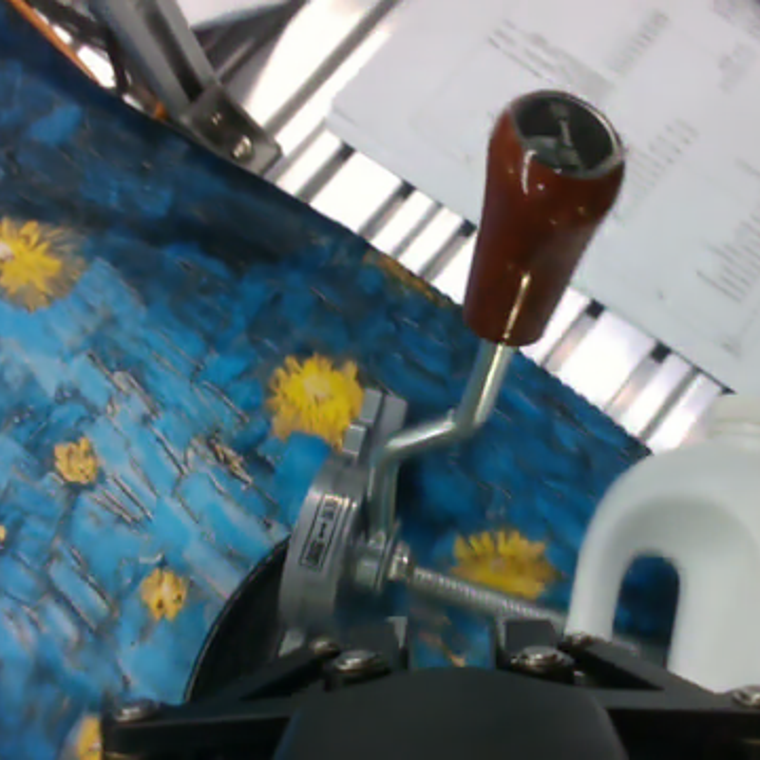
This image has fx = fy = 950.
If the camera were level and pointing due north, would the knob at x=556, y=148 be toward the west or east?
East.
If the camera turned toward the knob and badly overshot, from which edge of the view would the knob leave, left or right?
Left.
